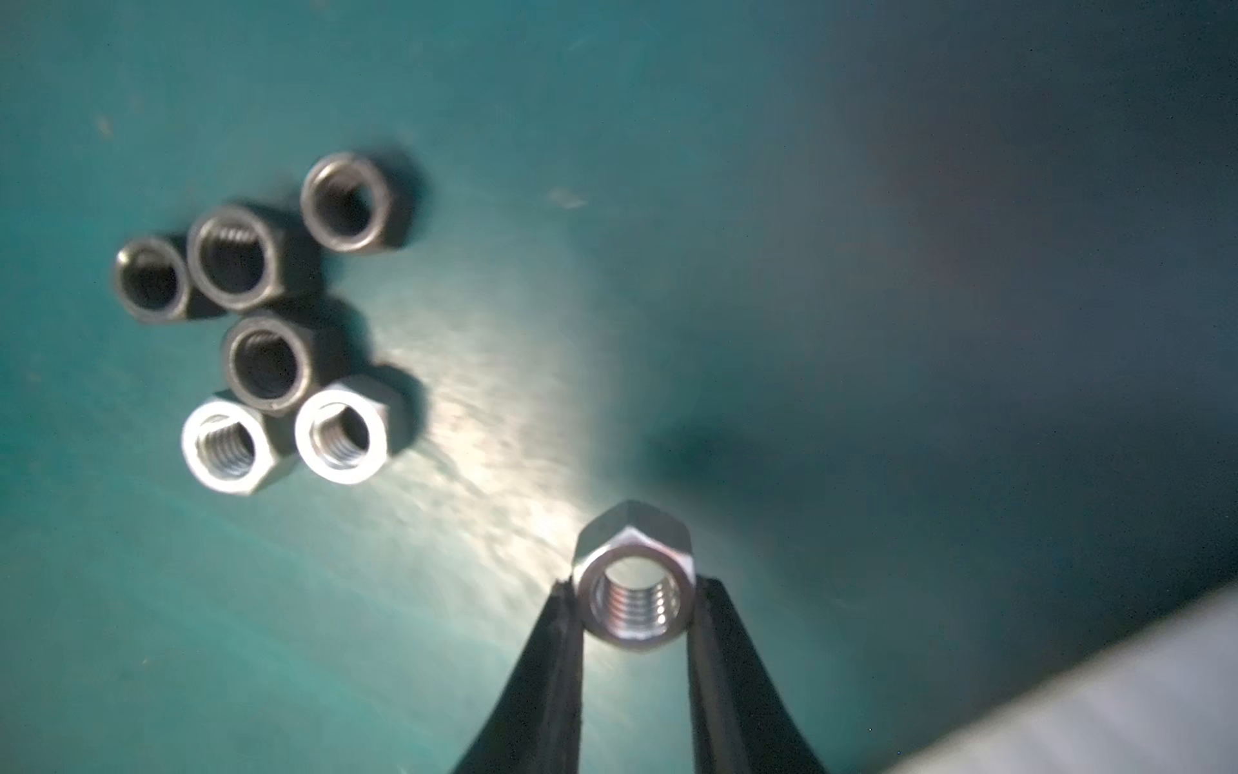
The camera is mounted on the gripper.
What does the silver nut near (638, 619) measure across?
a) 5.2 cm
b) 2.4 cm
b) 2.4 cm
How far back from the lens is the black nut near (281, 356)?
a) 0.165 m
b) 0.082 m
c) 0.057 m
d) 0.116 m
d) 0.116 m
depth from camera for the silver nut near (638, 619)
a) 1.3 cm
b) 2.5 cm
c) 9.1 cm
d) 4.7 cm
c) 9.1 cm
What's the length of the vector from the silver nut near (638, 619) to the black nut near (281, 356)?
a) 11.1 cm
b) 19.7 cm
a) 11.1 cm
